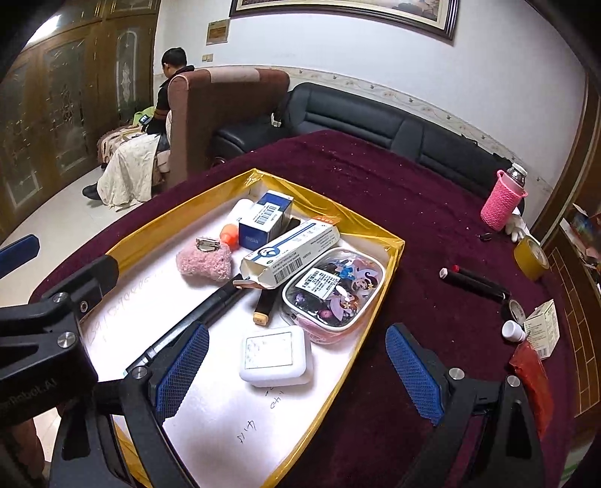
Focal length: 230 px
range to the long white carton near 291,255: 20 centimetres
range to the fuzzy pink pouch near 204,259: 20 centimetres
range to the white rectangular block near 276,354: 15 centimetres
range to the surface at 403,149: 124 centimetres
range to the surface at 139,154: 121 centimetres
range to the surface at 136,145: 119 centimetres
